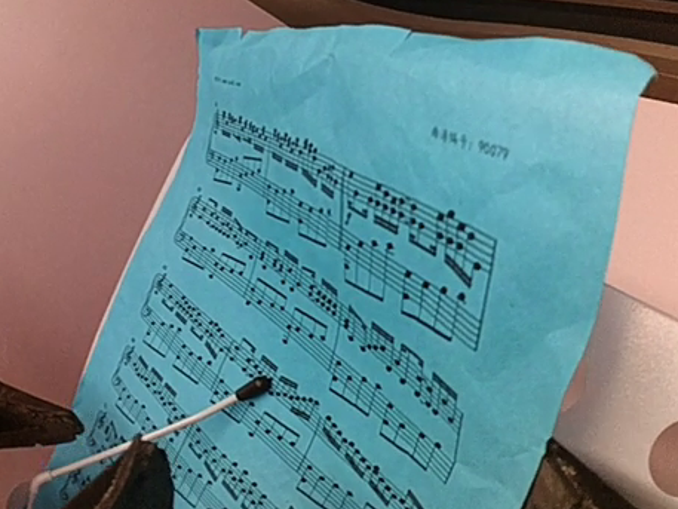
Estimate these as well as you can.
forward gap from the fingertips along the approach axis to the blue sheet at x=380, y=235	2.2 inches.
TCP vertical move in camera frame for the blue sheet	Up.
